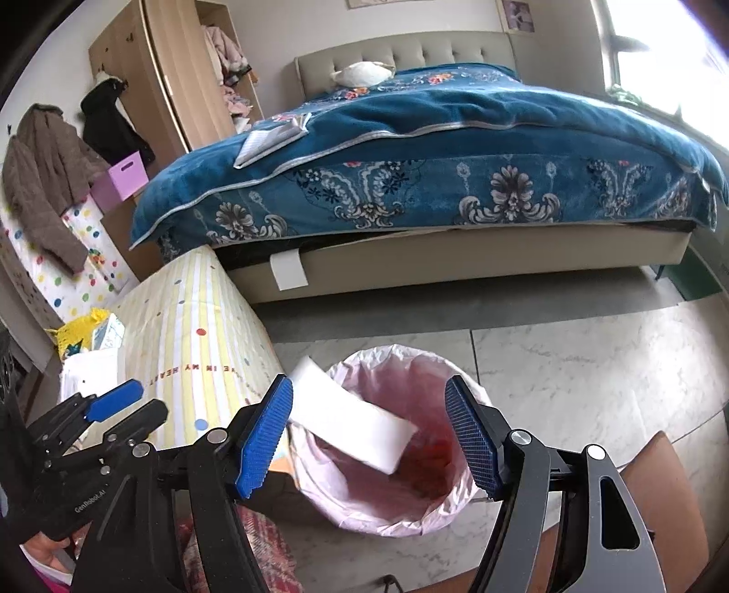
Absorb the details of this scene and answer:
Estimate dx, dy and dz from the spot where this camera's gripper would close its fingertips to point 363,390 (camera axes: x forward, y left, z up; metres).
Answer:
(0.304, 0.009, -0.091)

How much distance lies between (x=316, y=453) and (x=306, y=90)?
8.079 ft

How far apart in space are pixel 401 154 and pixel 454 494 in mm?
508

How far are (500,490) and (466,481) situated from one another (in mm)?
257

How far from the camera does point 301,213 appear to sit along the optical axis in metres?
0.533

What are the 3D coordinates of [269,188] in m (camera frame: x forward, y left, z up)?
(0.489, 0.192, 0.237)

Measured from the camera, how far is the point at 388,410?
0.480 metres

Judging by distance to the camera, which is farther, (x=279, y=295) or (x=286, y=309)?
(x=286, y=309)

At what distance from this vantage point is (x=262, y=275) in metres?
0.676

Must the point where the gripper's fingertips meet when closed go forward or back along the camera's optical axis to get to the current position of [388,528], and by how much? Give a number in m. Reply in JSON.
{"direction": "forward", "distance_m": 0.107}

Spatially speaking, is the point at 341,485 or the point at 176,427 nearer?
the point at 176,427

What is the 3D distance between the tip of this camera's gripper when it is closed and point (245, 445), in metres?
0.070

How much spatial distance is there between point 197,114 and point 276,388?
1939 millimetres

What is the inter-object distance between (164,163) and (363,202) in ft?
5.070

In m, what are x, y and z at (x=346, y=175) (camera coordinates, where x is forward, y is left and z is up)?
(0.472, 0.039, 0.246)

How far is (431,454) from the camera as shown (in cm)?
45.6

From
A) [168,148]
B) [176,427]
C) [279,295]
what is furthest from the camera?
[168,148]

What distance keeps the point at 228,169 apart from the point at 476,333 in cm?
70.4

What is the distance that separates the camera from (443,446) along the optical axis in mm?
445

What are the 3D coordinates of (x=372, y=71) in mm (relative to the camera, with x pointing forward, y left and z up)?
(1378, -32, 1589)

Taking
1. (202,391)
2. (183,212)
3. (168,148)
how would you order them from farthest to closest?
(168,148), (183,212), (202,391)

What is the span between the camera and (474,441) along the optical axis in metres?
0.074

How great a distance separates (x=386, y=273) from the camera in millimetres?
672

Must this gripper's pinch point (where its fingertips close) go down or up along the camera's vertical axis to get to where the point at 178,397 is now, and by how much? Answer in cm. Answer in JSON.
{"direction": "down", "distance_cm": 5.6}

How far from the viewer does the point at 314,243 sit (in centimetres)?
62.2

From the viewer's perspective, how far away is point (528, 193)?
0.450 m

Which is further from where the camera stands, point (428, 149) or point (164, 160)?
point (164, 160)
